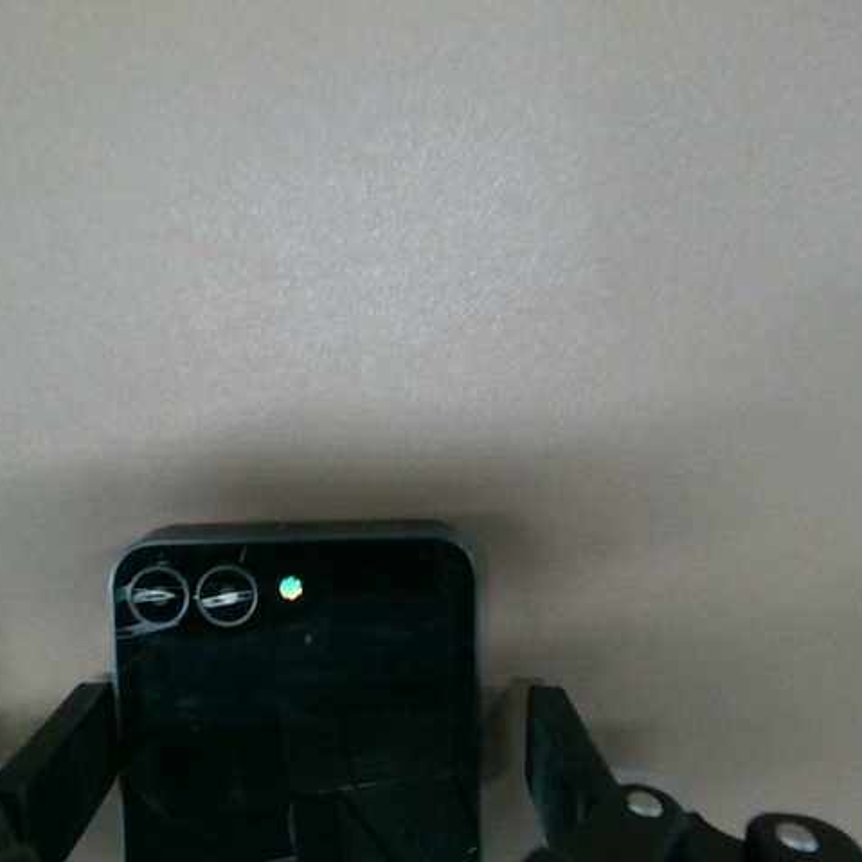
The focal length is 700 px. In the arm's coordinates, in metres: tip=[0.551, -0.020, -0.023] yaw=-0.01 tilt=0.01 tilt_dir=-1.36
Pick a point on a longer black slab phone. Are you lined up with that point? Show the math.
Longer black slab phone: at (296, 673)
Where the gripper would land: (323, 701)
Offset right in the picture ~ -0.003 m
Offset up in the picture ~ 0.020 m
Picture right, in the arm's axes = (cos(yaw), sin(yaw)) = (cos(-0.01), sin(-0.01)) = (1.000, -0.010)
Picture up, in the arm's axes = (-sin(yaw), cos(yaw)) = (0.010, 1.000)
Move = offset right * picture right + offset up * picture up = -0.003 * (1.000, -0.010) + 0.020 * (0.010, 1.000) = (-0.003, 0.020) m
Goal = tip + move = (0.551, -0.020) + (-0.003, 0.020) = (0.548, 0.000) m
Distance to move = sqrt((-0.003)**2 + 0.020**2) = 0.02022 m
Lined up (within 0.02 m)? 0.02022 >= 0.02, so no
